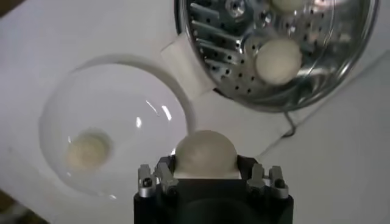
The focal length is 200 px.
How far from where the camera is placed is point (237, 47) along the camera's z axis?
334 mm

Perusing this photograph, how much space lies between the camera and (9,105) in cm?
40.2

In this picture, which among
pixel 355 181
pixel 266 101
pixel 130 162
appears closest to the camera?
pixel 266 101

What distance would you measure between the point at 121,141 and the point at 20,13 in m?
0.309

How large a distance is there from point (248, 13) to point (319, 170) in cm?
55.3

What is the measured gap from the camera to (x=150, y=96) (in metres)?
0.452

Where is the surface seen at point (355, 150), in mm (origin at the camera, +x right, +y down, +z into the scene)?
(512, 120, 640)

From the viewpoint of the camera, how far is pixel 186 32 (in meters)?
0.254

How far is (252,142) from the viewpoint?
0.555 metres

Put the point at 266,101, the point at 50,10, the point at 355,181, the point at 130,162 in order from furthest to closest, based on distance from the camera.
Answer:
the point at 355,181
the point at 130,162
the point at 50,10
the point at 266,101

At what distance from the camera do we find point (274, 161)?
0.584 m

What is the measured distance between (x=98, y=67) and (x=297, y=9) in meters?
0.388

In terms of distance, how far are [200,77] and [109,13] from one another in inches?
10.62

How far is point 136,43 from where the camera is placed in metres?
0.430

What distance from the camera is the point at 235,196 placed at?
147 mm

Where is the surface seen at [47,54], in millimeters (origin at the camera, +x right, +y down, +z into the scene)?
(-301, -116, 396)

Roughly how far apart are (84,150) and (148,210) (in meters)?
0.377

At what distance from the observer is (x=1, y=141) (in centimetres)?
41.4

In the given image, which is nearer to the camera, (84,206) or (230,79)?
(230,79)

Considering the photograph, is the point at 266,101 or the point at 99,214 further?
the point at 99,214

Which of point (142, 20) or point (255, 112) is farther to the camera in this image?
point (255, 112)

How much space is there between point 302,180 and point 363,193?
0.262 metres

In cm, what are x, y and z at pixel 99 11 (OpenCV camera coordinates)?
(-19.7, -20.4, 39.9)
